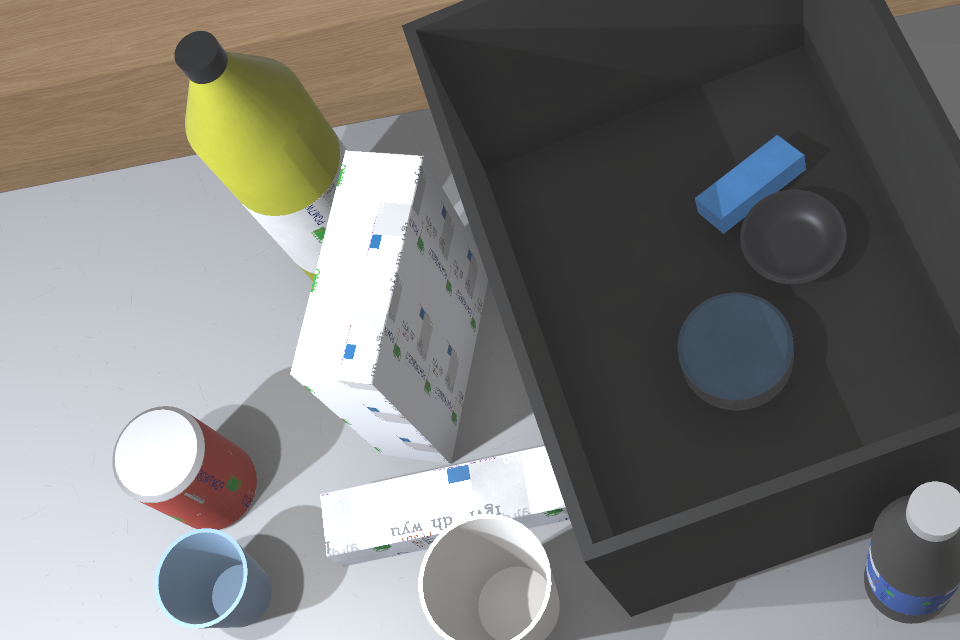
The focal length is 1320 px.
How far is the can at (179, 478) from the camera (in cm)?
97.6
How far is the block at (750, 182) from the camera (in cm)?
104.2
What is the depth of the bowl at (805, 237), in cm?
99.3
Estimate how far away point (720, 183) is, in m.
1.04
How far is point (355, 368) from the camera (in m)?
0.86
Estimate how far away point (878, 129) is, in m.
0.95
